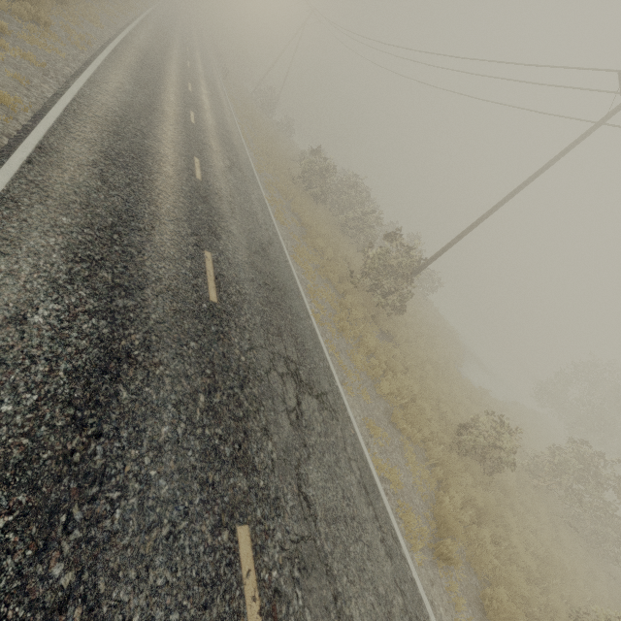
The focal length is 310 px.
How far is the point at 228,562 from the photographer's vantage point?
356cm

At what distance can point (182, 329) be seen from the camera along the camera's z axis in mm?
5422

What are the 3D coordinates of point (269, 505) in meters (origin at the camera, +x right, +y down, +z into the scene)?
(-0.58, 2.74, 4.38)

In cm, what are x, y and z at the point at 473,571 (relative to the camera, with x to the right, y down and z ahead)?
(377, 603, 716)

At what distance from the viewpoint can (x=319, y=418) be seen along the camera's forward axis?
652 cm

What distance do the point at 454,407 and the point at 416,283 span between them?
16.6 m

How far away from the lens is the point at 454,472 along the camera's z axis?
906cm

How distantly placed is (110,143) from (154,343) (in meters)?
6.36

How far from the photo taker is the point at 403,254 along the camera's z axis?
14555 mm

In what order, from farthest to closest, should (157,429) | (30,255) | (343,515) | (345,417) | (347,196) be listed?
(347,196) > (345,417) > (343,515) > (30,255) > (157,429)

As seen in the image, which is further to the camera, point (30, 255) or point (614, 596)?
point (614, 596)

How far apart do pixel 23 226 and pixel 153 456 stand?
3.99 metres

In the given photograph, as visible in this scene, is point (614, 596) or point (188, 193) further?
point (614, 596)

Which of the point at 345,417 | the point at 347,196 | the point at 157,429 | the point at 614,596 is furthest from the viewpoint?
the point at 347,196

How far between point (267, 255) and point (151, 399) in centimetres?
675

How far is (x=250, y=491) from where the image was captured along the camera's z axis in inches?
170

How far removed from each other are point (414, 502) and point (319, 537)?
12.4 ft

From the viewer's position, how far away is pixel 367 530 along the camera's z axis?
213 inches

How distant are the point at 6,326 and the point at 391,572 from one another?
21.8 ft

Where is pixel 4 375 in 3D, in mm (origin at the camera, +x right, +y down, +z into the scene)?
(-3262, 698, 3309)

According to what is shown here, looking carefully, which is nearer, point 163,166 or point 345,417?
point 345,417

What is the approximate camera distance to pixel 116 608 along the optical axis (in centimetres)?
273

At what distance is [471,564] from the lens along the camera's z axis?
7250mm
